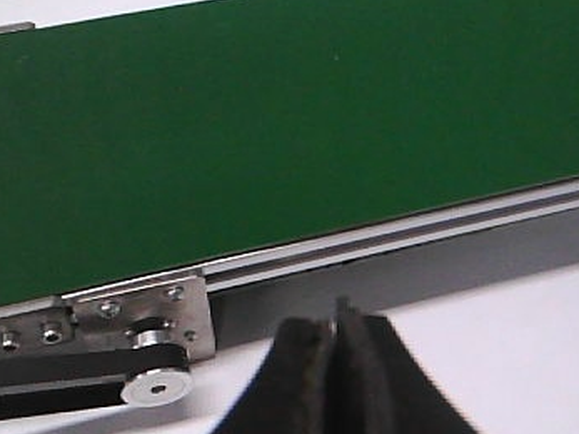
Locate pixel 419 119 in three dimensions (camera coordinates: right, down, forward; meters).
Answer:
(0.056, -0.042, 0.351)

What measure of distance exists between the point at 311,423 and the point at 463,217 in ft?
0.82

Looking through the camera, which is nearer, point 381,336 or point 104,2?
point 381,336

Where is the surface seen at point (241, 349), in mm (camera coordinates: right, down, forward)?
(-21, 59, 371)

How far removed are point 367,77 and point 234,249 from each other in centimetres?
10.7

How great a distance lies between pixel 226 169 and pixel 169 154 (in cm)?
2.6

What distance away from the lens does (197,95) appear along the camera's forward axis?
1.197 ft

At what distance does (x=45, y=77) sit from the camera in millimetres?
374

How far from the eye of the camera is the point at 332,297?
384 mm

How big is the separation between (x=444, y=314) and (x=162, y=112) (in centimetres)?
15.6

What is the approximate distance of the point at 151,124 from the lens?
35.6cm

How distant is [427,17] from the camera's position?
15.31 inches

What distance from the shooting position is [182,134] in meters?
0.35

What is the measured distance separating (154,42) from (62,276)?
128 mm

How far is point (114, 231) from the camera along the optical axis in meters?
0.32

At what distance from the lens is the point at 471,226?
13.21 inches

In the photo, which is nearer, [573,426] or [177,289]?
[177,289]

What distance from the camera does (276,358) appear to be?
0.11 meters

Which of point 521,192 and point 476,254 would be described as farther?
point 476,254

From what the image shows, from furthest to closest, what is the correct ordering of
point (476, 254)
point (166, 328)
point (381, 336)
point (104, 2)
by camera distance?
1. point (104, 2)
2. point (476, 254)
3. point (166, 328)
4. point (381, 336)

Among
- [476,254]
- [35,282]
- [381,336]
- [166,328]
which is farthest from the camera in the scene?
[476,254]

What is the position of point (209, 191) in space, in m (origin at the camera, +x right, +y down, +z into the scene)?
(-0.032, -0.011, 0.333)

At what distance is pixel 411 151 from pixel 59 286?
15.0cm
